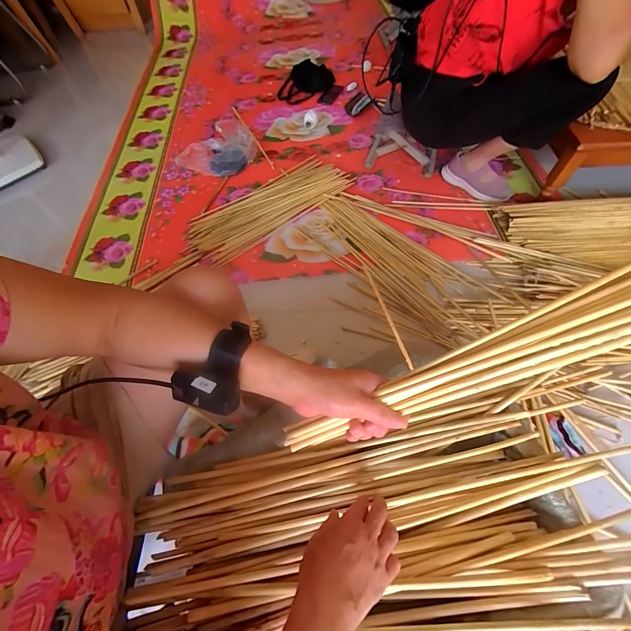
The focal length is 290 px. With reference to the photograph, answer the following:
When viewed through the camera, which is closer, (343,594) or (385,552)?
(343,594)

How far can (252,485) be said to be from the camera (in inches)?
16.48

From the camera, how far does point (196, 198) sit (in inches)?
46.47

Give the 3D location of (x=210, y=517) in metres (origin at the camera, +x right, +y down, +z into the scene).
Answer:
(-0.149, 0.287, 0.411)

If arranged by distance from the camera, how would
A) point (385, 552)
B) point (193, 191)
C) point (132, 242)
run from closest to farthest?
point (385, 552)
point (132, 242)
point (193, 191)

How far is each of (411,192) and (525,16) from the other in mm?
511

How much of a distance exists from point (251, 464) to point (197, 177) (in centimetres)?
118.0

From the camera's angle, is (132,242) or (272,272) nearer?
(272,272)

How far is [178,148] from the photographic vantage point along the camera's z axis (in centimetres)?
134.2

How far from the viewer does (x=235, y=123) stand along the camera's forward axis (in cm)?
126.4

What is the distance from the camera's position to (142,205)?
118.2 centimetres

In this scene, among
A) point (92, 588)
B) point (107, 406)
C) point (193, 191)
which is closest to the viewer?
point (92, 588)

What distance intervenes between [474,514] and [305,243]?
858mm

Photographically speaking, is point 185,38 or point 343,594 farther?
point 185,38

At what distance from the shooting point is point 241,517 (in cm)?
41.0

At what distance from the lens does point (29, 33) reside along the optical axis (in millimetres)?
1705

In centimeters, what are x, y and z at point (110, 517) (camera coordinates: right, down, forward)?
(-20.9, 20.6, 29.5)

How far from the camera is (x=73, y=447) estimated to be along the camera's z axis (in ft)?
0.85

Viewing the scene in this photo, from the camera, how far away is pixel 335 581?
26.9 centimetres

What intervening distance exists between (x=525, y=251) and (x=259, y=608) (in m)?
1.09

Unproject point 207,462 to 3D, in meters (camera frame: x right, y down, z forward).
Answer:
(-0.169, 0.231, 0.455)

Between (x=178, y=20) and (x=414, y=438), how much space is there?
2562mm

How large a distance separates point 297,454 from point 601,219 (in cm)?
114.9
